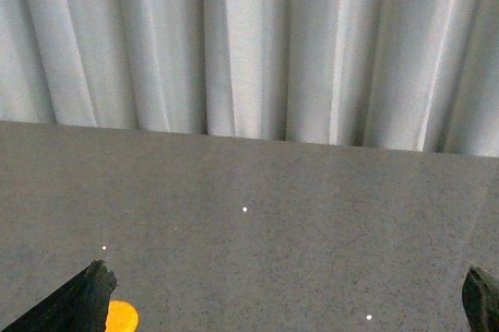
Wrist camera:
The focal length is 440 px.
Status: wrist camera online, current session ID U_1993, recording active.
Q1. Is it an upward or downward move in the gripper's image to point at the spot near 120,325? Answer in a sentence.
A1. It has to go down to point at the spot near 120,325.

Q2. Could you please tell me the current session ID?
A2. The current session ID is U_1993.

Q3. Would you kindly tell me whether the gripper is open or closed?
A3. The gripper is open, with its two fingers far apart.

Q4. Lateral offset, tool tip to the spot near 120,325? Tell me briefly.
A4. Close to 94 millimetres to the left.

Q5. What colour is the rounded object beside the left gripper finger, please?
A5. The rounded object is orange.

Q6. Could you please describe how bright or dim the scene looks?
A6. Fairly evenly lit, slightly muted.

Q7. Could you estimate how far the spot near 120,325 is from the camera? Tell me briefly.
A7. About 302 millimetres.

